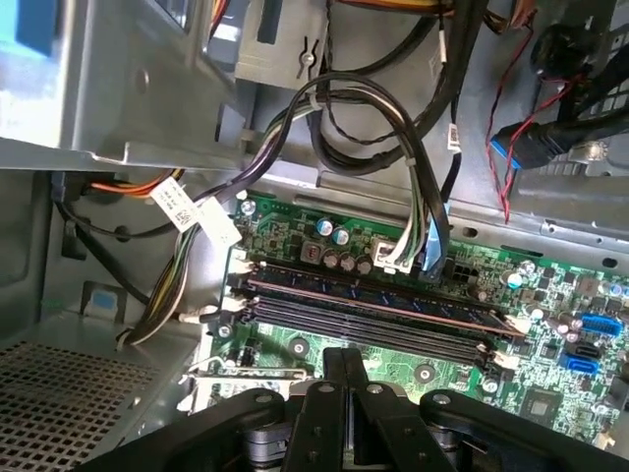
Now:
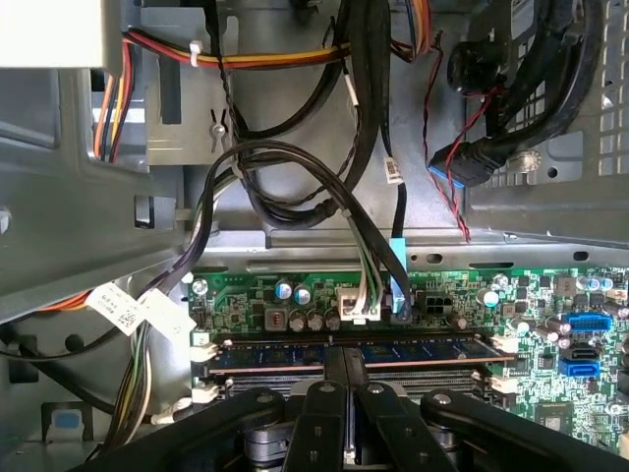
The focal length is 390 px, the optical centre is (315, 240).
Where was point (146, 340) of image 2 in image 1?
[191, 244]
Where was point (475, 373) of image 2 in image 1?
[481, 345]
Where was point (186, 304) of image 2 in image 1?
[231, 220]
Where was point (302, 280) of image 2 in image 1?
[342, 223]
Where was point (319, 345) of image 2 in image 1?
[346, 285]
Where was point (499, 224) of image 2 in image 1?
[543, 210]
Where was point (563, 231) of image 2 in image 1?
[609, 223]
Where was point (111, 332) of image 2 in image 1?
[162, 228]
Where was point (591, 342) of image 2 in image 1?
[596, 344]
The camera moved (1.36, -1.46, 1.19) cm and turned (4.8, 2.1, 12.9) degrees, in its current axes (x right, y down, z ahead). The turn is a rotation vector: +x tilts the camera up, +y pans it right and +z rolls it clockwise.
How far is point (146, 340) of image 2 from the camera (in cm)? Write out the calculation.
In image 1: (191, 244)
Lens distortion: small
Without the rotation = (191, 244) rotated by (-4.8, -2.1, -12.9) degrees = (182, 307)
Parallax in x = 182 - 146 = 36 px
Pixels from centre = 182 - 315 = -133 px
Depth = (focal length * move right - pixels from centre * move ahead) / parallax = (390 * 1.36 - (-133) * 1.19) / 36 = (530.4 - (-158.27)) / 36 = 688.67 / 36 = 19.1 cm
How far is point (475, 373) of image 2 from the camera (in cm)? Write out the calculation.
In image 1: (481, 345)
Lens distortion: small
Without the rotation = (481, 345) rotated by (-4.8, -2.1, -12.9) degrees = (491, 340)
Parallax in y = 340 - 373 = -33 px
Pixels from centre = 340 - 240 = 100 px
Depth = (focal length * move down - pixels from centre * move ahead) / parallax = (390 * (-1.46) - 100 * 1.19) / (-33) = (-569.4 - 119) / (-33) = -688.4 / (-33) = 20.9 cm
